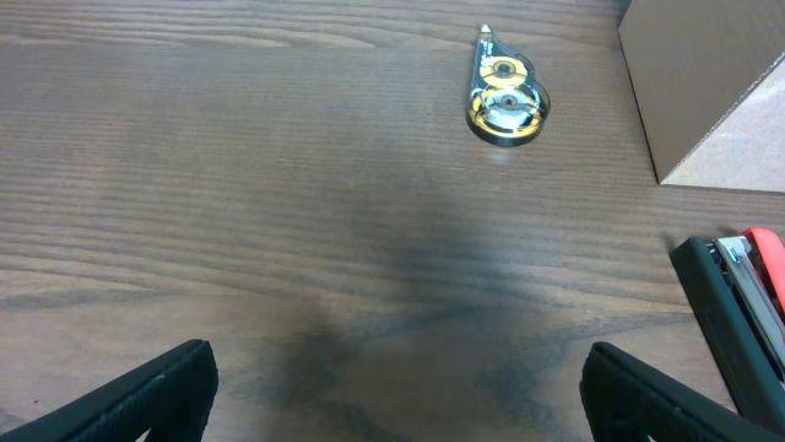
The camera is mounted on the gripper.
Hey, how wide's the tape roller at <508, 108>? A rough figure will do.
Roughly 4 centimeters.
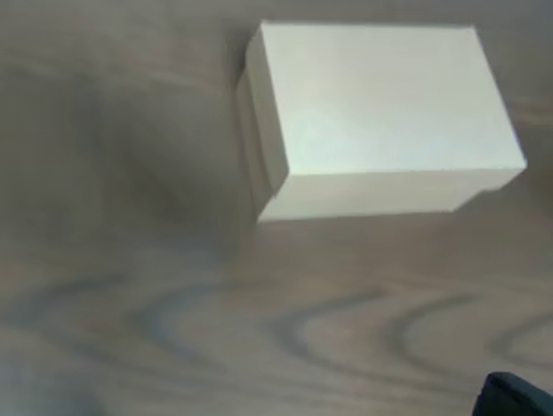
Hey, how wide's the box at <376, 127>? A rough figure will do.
Roughly 22 centimeters.
